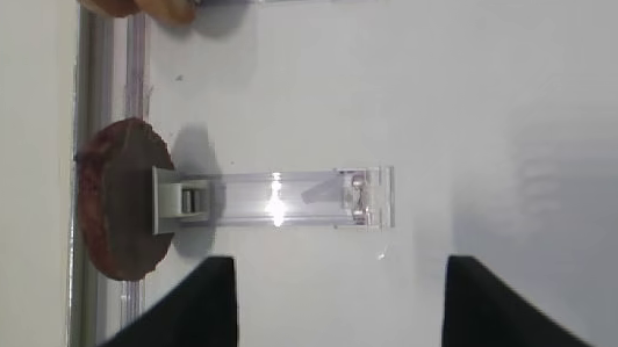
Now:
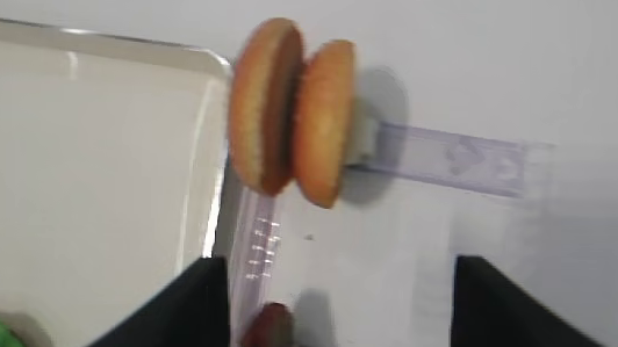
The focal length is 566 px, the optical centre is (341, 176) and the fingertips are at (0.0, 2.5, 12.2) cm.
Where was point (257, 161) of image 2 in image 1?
out of view
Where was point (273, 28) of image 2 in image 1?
out of view
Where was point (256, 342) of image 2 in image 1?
[104, 137]
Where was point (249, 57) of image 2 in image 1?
out of view
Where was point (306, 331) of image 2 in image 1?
[190, 164]
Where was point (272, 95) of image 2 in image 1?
out of view
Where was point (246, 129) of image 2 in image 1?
out of view
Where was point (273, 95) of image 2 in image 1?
out of view
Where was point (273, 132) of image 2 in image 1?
out of view
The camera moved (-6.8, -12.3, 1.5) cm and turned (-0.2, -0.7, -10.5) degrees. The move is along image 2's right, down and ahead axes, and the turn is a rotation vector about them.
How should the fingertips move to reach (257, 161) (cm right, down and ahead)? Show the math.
Match in image 1: out of view, so can't triangulate
Estimated depth ≈ 27.1 cm
Right of the camera = (x − centre x) × depth ÷ focal length = (257 − 341) × 27.1 ÷ 566 = -4.0 cm
Down from the camera = (y − centre y) × depth ÷ focal length = (161 − 176) × 27.1 ÷ 566 = -0.7 cm
Offset = (right, down, depth) − fingertips = (-4.0, -0.7, 27.1) − (0.0, 2.5, 12.2) = (-4.0, -3.2, 14.9) cm
Would the fingertips close on that exact spot? no
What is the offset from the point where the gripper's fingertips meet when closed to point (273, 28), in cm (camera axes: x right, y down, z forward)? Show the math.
Match in image 1: out of view, so can't triangulate
Estimated depth ≈ 27.9 cm
Right of the camera = (x − centre x) × depth ÷ focal length = (273 − 341) × 27.9 ÷ 566 = -3.4 cm
Down from the camera = (y − centre y) × depth ÷ focal length = (28 − 176) × 27.9 ÷ 566 = -7.3 cm
Offset = (right, down, depth) − fingertips = (-3.4, -7.3, 27.9) − (0.0, 2.5, 12.2) = (-3.4, -9.8, 15.7) cm
Would the fingertips close on that exact spot? no
